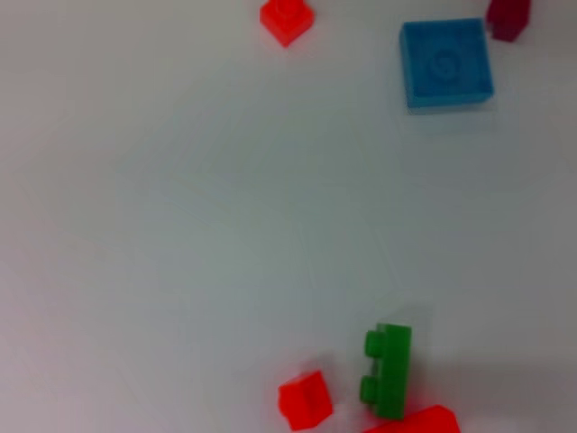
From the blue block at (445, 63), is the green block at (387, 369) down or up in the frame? Down.
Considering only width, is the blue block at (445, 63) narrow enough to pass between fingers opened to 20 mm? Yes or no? No.
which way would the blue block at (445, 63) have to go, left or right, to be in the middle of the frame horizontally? Left.
